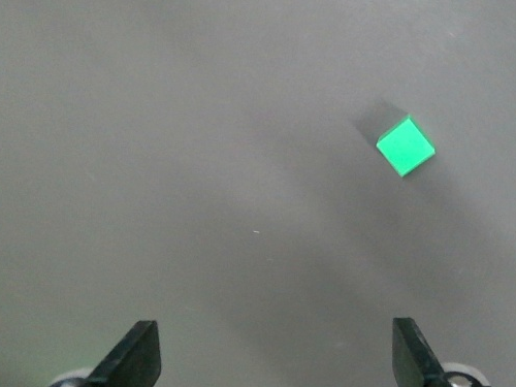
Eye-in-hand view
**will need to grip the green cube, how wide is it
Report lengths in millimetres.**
about 35 mm

